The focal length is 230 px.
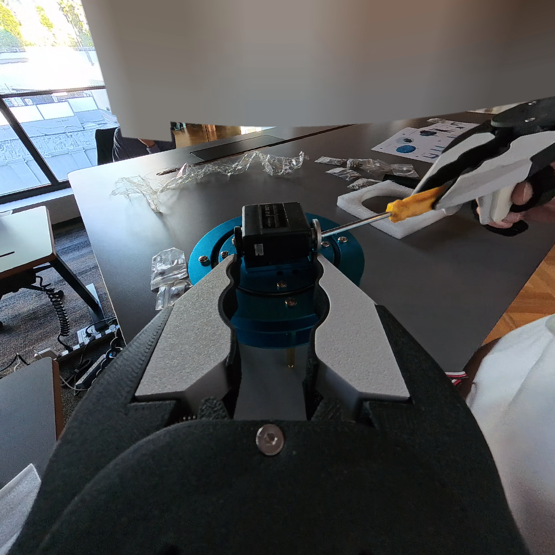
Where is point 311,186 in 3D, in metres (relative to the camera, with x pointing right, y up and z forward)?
(0.062, 0.168, 0.428)

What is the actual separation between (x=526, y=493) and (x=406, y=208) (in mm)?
181

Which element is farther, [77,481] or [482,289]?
[482,289]

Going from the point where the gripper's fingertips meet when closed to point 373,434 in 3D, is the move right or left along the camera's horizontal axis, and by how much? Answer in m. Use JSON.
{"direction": "right", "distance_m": 0.021}

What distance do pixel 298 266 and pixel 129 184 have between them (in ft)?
1.22

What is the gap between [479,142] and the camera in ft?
0.67

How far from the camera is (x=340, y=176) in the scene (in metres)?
0.45

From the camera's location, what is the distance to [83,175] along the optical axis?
0.51 metres

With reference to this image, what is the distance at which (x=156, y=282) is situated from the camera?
0.25 meters

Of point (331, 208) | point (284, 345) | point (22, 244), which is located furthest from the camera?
point (22, 244)

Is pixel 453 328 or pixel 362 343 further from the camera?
pixel 453 328

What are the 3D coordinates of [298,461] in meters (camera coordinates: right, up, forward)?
(0.004, -0.037, 0.047)

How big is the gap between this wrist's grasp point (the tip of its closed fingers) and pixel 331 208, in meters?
0.24

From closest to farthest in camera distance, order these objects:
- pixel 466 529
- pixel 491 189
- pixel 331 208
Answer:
pixel 466 529 → pixel 491 189 → pixel 331 208

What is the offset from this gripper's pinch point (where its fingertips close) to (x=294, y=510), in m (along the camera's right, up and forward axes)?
(0.004, -0.055, -0.112)

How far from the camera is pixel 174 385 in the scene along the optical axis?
0.213 feet

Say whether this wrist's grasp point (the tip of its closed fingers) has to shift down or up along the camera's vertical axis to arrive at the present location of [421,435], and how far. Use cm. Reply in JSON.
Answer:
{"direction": "down", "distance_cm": 5.1}

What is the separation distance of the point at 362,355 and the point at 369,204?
346mm

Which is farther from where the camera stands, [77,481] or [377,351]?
[377,351]

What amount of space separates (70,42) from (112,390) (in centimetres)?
374.4

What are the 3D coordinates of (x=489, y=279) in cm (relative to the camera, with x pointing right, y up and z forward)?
(21.8, -0.2, 23.9)

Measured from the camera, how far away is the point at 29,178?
255.3 cm

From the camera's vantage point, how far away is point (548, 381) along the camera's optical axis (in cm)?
14.2

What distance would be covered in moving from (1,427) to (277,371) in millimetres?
855

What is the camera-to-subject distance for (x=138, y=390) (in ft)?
0.21

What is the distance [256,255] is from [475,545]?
12.5cm

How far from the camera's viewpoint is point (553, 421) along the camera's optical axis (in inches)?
5.12
